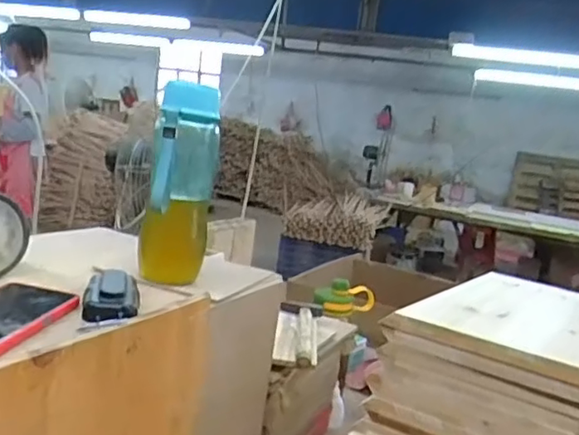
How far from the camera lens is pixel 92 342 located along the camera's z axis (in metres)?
0.49

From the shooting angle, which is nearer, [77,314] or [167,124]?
[77,314]

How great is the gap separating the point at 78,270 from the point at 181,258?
0.12 m

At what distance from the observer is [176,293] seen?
2.207 feet

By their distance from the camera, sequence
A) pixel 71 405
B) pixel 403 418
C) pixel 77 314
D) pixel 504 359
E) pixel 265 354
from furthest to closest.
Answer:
1. pixel 265 354
2. pixel 403 418
3. pixel 504 359
4. pixel 77 314
5. pixel 71 405

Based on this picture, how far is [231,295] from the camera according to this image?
730 mm

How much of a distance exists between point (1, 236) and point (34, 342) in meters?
0.20

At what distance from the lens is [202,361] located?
66.9cm

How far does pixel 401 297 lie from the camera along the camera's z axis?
2.12m

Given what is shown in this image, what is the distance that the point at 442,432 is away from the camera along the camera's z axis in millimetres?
689

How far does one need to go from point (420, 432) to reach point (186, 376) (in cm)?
28.3

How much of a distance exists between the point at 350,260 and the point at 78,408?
5.672 feet

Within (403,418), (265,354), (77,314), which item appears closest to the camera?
(77,314)

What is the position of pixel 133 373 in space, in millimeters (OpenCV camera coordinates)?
(-143, 144, 553)

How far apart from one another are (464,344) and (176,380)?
1.040 ft

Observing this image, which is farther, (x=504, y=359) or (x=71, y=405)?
(x=504, y=359)

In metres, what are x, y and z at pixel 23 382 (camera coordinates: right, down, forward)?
(-0.195, 0.121, 0.441)

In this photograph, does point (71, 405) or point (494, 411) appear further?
point (494, 411)

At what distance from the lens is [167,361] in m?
0.60

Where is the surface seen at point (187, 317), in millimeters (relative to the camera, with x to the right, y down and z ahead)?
(-104, 103, 616)

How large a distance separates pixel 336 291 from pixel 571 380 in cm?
64.8

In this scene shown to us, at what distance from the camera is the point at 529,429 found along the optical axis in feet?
2.11

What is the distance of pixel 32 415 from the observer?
454mm
